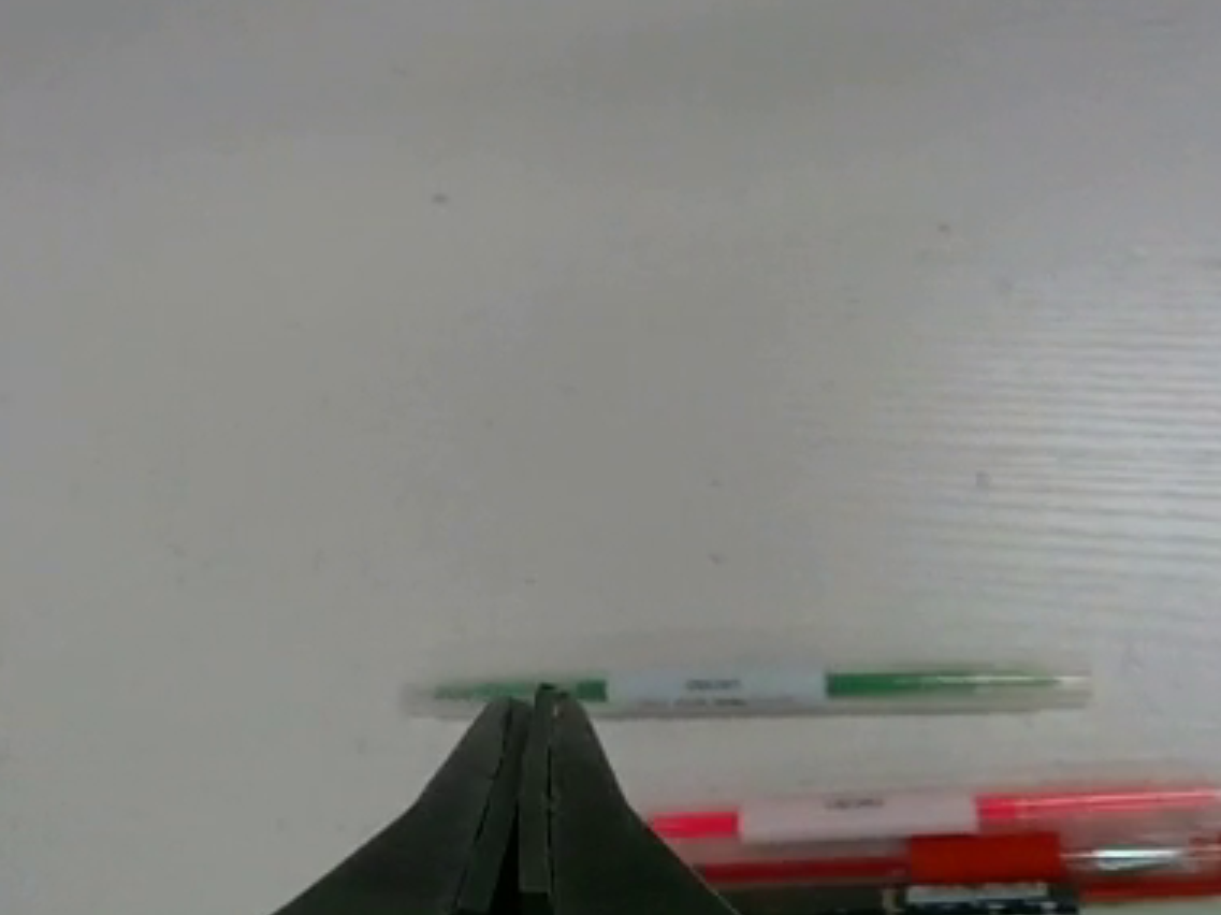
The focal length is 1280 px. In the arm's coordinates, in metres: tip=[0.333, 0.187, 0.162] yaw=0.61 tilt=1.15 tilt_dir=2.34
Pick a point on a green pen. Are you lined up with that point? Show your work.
Green pen: pixel (765, 684)
Going straight down, the gripper lands at: (773, 790)
Offset right in the image ≈ -0.001 m
Offset up in the image ≈ 0.024 m
Image right, in the arm's axes = (cos(yaw), sin(yaw)) = (cos(0.61), sin(0.61)) = (0.820, 0.573)
Image up, in the arm's axes = (-sin(yaw), cos(yaw)) = (-0.573, 0.820)
Move = offset right × image right + offset up × image up = -0.001 × (0.820, 0.573) + 0.024 × (-0.573, 0.820) = (-0.015, 0.019) m
Goal = tip + move = (0.333, 0.187) + (-0.015, 0.019) = (0.318, 0.206) m
Distance to move = √((-0.015)² + 0.019²) = 0.024 m
Lined up (within 0.02 m)? 0.024 ≥ 0.02, so no
